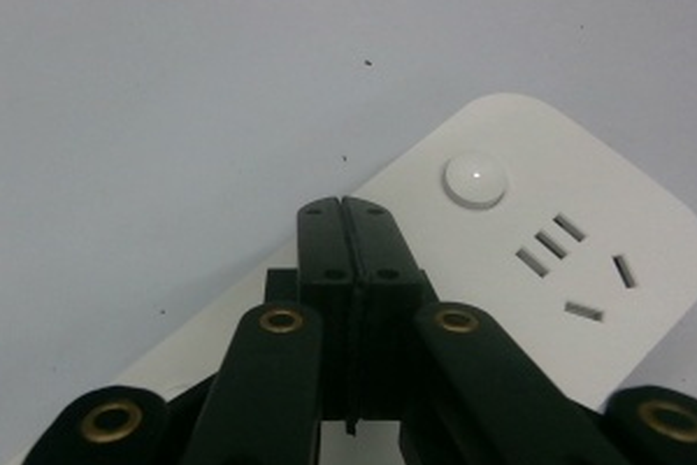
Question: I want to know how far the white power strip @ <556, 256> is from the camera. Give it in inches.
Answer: Its depth is about 4.3in.

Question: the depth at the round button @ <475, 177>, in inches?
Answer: I'd say 4.5in.

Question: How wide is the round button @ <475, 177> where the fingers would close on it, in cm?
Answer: Roughly 1.4cm.

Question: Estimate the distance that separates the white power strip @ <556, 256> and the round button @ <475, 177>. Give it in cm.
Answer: About 2.5cm.

